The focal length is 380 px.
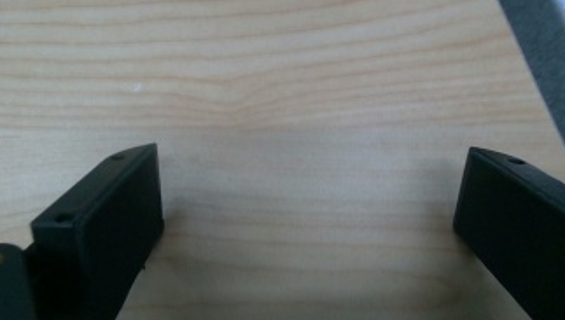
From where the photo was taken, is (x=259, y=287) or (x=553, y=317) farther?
(x=259, y=287)

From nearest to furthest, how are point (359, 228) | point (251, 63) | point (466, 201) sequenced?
point (466, 201), point (359, 228), point (251, 63)

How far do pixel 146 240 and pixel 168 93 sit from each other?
0.060 metres

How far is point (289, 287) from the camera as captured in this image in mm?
106

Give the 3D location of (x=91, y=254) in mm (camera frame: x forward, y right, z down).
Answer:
(64, -33, 16)

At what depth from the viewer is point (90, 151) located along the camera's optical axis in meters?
0.118

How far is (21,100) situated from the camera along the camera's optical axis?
4.88 inches

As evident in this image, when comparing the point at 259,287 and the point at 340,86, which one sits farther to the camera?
the point at 340,86

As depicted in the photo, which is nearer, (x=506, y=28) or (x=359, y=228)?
(x=359, y=228)

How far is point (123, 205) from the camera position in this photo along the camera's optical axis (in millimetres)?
74

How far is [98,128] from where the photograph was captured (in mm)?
121

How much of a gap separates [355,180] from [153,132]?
6.7 centimetres

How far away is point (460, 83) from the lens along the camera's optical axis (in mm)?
136

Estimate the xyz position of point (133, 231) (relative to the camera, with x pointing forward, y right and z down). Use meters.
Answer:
(0.079, -0.031, 0.015)

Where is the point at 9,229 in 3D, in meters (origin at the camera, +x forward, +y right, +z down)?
(0.108, -0.079, 0.020)

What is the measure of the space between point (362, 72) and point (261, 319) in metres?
0.088

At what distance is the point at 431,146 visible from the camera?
126 millimetres

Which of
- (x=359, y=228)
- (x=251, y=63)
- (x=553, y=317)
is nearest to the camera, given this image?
(x=553, y=317)

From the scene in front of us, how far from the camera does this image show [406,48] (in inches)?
5.52

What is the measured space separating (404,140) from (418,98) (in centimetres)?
1.8

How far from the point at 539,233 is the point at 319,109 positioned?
2.90 inches

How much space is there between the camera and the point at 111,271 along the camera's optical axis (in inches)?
2.77
